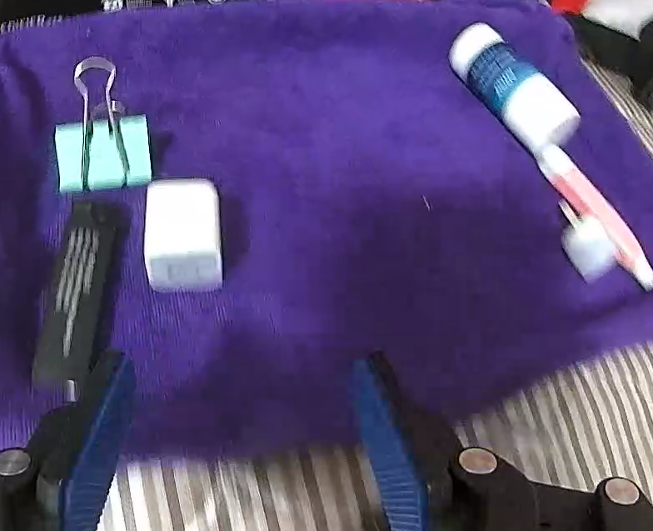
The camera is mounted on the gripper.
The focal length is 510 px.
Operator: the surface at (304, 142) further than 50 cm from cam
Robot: No
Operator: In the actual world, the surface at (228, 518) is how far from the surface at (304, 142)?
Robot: 16.7 cm
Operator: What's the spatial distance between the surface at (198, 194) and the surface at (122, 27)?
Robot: 11.5 cm
